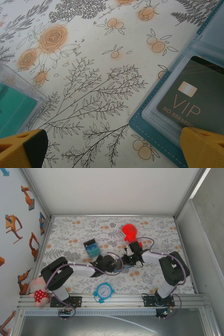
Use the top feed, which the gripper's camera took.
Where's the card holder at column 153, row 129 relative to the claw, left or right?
right
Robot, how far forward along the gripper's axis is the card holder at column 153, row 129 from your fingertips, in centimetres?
around 1.4cm
